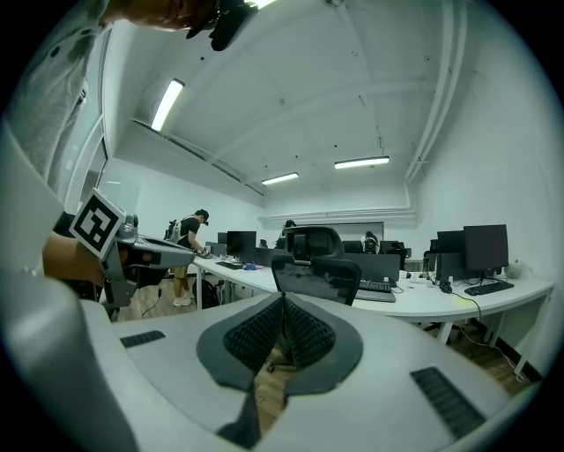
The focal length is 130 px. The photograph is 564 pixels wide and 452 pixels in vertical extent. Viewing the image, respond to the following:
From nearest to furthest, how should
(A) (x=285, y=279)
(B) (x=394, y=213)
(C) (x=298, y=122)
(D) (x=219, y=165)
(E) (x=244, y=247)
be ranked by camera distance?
(A) (x=285, y=279) → (E) (x=244, y=247) → (C) (x=298, y=122) → (B) (x=394, y=213) → (D) (x=219, y=165)

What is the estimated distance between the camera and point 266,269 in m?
1.576

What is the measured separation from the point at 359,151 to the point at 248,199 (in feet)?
13.790

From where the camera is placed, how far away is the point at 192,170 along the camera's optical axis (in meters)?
3.416

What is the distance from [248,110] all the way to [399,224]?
4.905m

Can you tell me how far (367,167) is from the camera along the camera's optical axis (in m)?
3.638

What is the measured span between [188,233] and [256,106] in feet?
8.661

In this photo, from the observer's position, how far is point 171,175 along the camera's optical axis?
2.908 meters

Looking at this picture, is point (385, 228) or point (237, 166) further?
point (237, 166)

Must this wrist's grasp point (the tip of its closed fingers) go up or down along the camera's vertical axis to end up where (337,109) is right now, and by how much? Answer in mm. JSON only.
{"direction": "up", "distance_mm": 2279}

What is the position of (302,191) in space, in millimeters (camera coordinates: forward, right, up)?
(4880, 737, 1273)

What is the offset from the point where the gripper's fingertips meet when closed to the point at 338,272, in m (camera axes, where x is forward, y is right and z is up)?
(0.464, 0.265, -0.166)

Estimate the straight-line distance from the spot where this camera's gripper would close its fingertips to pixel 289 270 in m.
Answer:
0.661

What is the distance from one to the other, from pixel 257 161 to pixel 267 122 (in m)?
1.722

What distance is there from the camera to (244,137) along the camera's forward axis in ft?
9.054

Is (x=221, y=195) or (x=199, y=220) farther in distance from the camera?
(x=221, y=195)

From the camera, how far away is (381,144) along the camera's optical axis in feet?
8.522

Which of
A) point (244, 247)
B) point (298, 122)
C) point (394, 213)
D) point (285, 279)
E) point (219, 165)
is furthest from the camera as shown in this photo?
point (219, 165)

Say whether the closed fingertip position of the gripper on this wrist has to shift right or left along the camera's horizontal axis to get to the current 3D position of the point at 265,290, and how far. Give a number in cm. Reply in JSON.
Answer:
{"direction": "left", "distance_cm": 12.5}

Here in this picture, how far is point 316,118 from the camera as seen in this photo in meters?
2.289

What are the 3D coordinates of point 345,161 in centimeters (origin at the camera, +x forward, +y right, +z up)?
(273.4, 144.5, 145.1)

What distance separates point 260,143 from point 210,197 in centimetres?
225.4

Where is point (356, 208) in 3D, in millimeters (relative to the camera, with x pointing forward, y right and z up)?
(3860, 2306, 510)

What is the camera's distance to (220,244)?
2.345m

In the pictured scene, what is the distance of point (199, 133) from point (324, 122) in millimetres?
3041

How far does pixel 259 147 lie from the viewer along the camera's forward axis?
10.969ft

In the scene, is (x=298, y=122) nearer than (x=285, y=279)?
No
